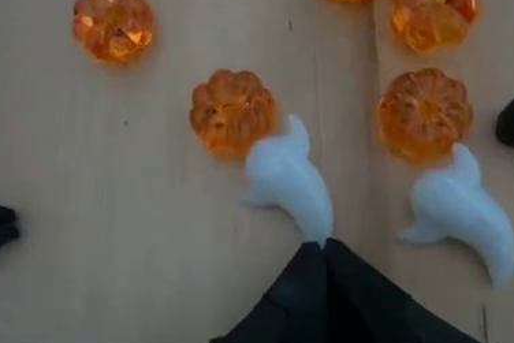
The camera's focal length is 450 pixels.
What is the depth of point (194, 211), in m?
0.120
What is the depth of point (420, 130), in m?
0.110
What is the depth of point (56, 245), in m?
0.121
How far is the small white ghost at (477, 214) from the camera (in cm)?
10.7
